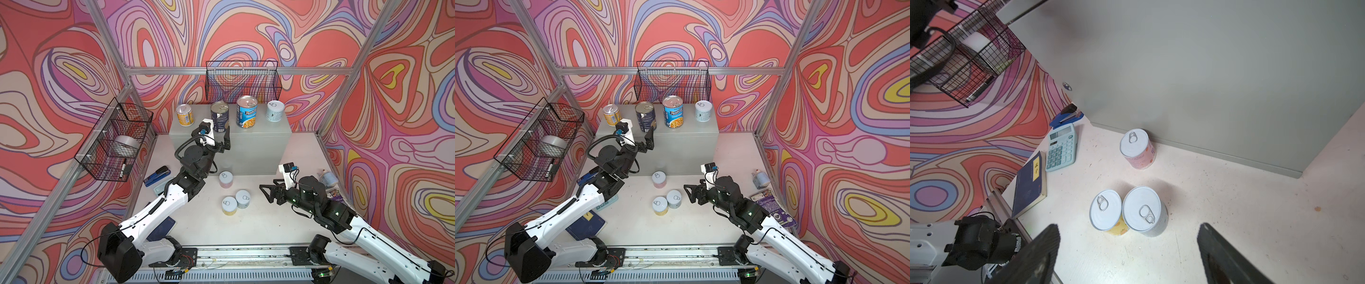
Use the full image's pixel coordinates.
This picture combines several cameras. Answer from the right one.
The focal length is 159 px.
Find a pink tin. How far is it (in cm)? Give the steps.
Position in the image: (1136, 147)
Endpoints: (1128, 131), (1146, 167)
Size in pixels = √((1146 − 1128)² + (167 − 131)²) = 40 px
True size ≈ 9.5 cm
Distance from the camera = focal length × true size / size in pixels = 159 × 9.5 / 40 = 37.8 cm
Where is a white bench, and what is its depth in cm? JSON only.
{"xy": [1242, 209], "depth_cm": 27.6}
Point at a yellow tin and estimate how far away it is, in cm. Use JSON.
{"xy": [1106, 209], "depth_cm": 31.9}
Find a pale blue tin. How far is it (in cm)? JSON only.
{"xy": [1142, 211], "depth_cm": 28.6}
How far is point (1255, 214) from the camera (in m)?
0.266
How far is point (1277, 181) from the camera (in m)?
0.276
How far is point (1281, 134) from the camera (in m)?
0.216
